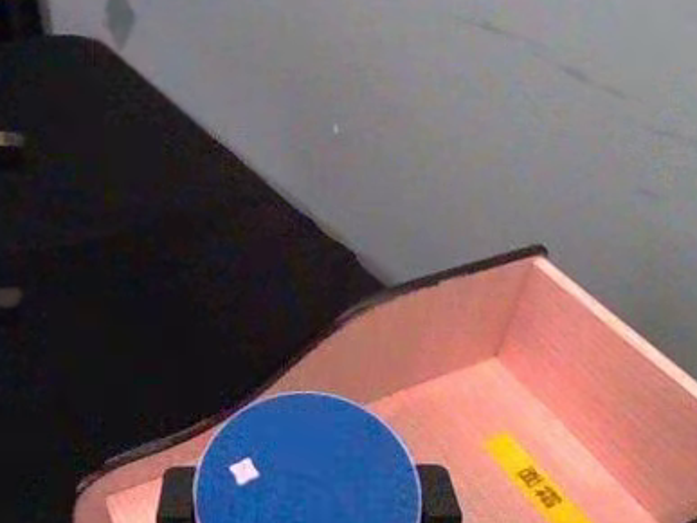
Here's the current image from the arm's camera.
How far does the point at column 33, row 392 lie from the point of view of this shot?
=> 36.3 cm or so.
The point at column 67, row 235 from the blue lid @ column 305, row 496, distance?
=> ~38.2 cm
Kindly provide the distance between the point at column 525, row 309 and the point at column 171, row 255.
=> roughly 26.3 cm
